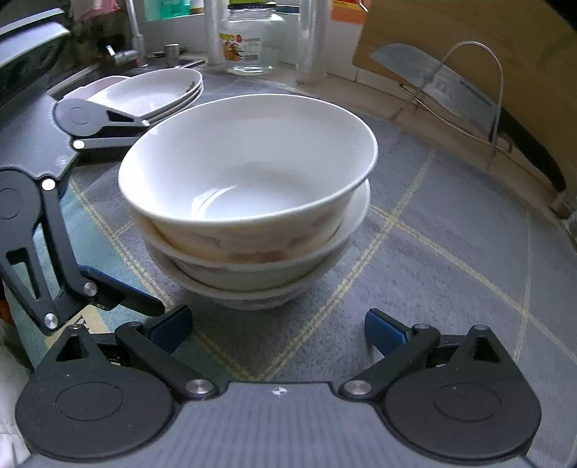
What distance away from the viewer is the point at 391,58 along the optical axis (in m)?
0.253

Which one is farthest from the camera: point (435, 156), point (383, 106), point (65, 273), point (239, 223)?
point (383, 106)

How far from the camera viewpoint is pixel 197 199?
13.9cm

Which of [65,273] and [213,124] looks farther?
[213,124]

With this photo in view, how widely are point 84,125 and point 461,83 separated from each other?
0.369 metres

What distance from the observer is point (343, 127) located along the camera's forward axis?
4.47 inches

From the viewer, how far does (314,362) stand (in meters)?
0.138

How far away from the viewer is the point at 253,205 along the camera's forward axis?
14.6 centimetres

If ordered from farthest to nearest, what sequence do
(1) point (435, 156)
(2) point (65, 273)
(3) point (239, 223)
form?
(1) point (435, 156) → (2) point (65, 273) → (3) point (239, 223)

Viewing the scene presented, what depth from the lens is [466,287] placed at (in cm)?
16.5

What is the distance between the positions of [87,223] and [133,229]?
54 millimetres

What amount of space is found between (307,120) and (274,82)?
0.284 meters

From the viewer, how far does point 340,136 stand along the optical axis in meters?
0.116

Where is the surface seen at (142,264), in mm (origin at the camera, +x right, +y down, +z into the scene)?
(-96, 11, 172)

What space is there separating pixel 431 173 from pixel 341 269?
16.1 cm

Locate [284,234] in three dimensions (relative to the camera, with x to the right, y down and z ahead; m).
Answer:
(0.002, -0.004, 0.081)

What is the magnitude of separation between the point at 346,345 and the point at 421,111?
373 millimetres

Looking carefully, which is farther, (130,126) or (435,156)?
(435,156)

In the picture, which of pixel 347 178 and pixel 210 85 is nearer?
pixel 347 178

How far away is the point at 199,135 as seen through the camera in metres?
0.135

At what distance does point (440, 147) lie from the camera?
0.272 meters

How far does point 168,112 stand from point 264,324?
0.711 ft

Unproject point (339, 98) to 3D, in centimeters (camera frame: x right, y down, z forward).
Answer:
(8.5, -21.3, 33.0)
